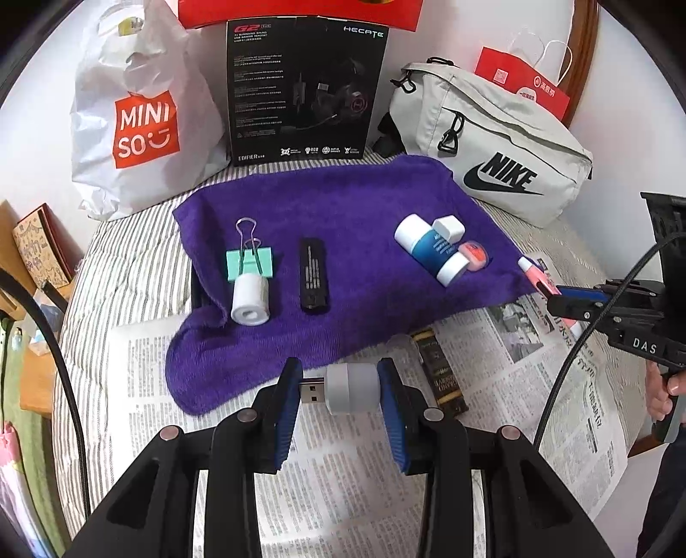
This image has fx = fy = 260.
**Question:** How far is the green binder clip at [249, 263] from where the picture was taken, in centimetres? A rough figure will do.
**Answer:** 22 cm.

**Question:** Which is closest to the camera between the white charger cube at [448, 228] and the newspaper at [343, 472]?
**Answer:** The newspaper.

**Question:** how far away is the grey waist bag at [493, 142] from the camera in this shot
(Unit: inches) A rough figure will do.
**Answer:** 11 in.

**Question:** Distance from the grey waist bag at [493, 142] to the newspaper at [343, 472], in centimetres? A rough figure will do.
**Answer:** 43 cm.

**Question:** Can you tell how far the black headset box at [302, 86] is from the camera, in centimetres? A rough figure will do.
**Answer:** 27 cm.

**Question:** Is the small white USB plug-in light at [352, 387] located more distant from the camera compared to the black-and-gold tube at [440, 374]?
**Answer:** Nope.

